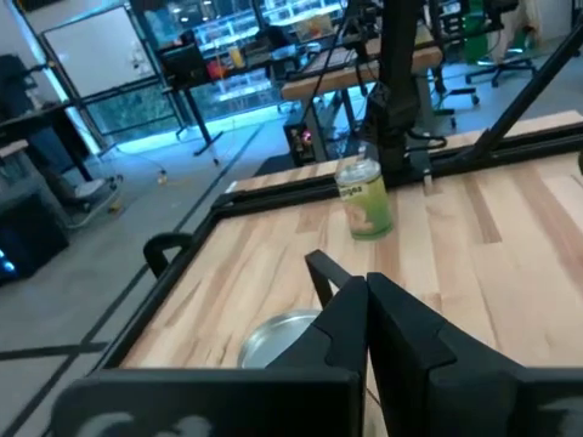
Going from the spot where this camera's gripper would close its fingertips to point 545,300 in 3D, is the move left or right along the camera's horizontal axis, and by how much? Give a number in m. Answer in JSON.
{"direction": "right", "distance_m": 0.241}

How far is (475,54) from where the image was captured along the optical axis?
397.6cm

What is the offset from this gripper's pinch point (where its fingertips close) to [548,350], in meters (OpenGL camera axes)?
(0.212, -0.099, -0.224)

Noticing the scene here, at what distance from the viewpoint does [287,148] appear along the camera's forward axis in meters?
4.023

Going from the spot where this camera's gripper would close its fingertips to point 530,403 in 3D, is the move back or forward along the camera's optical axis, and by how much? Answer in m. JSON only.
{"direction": "back", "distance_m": 0.074}

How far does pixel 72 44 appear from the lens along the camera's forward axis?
495.7cm

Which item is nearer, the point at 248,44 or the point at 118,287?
the point at 118,287

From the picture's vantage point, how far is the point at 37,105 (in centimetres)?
425.8

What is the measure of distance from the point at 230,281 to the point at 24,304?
2.834 meters

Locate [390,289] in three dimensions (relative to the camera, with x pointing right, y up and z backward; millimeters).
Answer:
(24, -17, -91)

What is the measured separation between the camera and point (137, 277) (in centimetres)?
261.8

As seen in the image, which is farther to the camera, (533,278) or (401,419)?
(533,278)

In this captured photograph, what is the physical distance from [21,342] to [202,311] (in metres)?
2.378

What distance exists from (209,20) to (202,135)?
53.96 inches

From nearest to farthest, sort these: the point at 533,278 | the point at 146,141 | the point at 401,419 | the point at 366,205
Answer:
the point at 401,419 < the point at 533,278 < the point at 366,205 < the point at 146,141

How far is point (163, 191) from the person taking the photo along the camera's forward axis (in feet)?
13.249

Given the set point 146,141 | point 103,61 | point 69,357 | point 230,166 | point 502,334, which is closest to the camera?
point 502,334

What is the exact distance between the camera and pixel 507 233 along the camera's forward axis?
0.490m

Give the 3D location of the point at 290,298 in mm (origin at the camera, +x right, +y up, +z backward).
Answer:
(0, -105, -523)

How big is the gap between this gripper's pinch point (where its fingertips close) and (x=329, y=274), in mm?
127

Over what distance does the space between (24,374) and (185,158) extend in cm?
311.2

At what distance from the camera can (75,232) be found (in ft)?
12.295

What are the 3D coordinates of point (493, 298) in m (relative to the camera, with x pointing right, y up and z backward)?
(0.219, -0.086, -0.406)

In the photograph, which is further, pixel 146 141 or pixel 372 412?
pixel 146 141

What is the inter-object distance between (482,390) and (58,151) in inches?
196.72

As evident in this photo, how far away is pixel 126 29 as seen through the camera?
482.2cm

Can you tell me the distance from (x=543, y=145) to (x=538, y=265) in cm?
30.7
